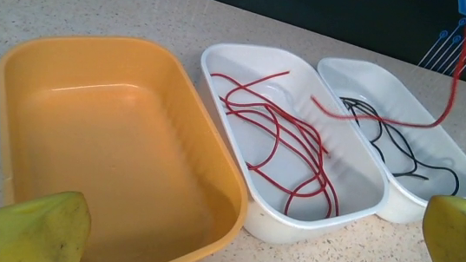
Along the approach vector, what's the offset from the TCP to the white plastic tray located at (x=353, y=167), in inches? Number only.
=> 9.3
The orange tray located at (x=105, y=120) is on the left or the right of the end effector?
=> left
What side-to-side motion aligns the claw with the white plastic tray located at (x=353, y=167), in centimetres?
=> right 11.2
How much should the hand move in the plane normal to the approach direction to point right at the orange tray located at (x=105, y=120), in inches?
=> left 6.2 / down 4.6
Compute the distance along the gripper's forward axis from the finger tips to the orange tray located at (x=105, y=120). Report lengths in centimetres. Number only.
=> 22.8
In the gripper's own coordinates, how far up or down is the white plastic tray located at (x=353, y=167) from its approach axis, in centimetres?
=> down 18.3
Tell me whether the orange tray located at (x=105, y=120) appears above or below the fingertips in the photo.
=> above
